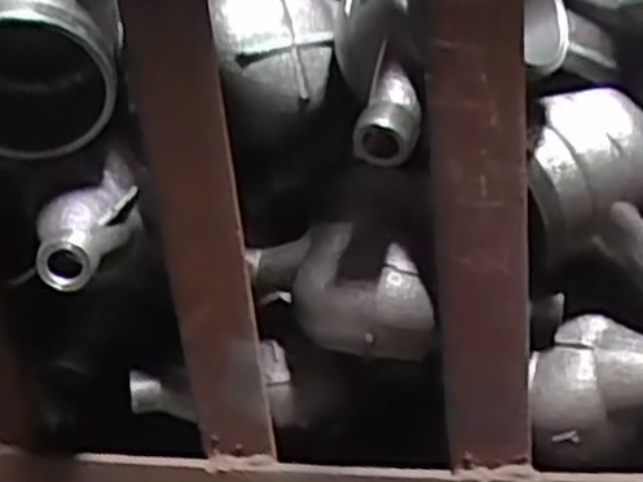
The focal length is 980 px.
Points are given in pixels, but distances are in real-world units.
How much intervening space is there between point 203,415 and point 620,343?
0.211 m

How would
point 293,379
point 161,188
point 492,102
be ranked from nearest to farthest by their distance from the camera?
point 492,102 < point 161,188 < point 293,379

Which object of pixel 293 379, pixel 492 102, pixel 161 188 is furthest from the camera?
pixel 293 379

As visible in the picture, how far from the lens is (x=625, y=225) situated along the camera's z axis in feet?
1.522

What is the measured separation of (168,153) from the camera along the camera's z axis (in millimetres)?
438

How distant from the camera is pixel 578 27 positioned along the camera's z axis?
453 mm

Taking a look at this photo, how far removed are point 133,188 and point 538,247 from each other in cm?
19.1

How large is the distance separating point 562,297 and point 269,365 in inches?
5.89

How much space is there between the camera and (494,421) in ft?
1.578

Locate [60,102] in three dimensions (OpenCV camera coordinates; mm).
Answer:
(-120, -63, 446)

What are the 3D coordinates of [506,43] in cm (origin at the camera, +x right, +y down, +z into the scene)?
(7.4, -7.9, 39.6)

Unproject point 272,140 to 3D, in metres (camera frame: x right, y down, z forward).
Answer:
(-0.023, -0.048, 0.465)

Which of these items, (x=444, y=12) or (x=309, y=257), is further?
(x=309, y=257)

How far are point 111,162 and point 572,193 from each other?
8.29 inches

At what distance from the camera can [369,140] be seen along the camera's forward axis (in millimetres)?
400

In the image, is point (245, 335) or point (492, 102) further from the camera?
point (245, 335)

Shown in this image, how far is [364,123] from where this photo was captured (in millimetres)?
396

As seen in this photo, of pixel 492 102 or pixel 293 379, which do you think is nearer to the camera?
pixel 492 102

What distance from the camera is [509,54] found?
396mm

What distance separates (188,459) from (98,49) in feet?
0.756

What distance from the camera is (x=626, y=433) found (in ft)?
1.573

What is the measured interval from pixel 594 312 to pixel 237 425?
188 millimetres

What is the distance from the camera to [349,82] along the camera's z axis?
44.6 cm
